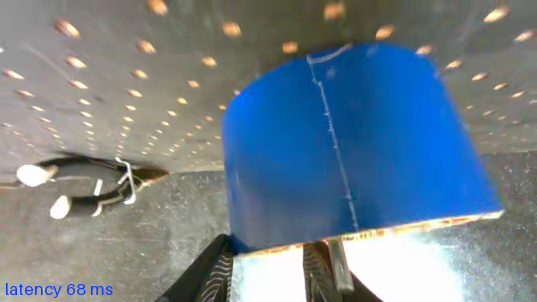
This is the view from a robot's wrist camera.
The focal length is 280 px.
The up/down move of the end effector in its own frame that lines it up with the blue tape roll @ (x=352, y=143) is 4.3 centimetres up.
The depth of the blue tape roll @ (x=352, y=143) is 7.1 centimetres.
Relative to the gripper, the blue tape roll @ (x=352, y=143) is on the right.
